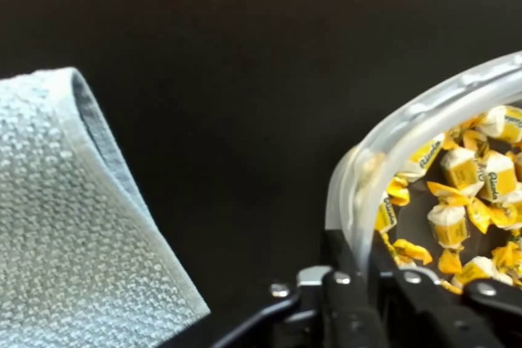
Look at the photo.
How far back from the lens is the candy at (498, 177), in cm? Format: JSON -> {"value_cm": 20.1}
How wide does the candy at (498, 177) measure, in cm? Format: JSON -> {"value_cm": 1.5}
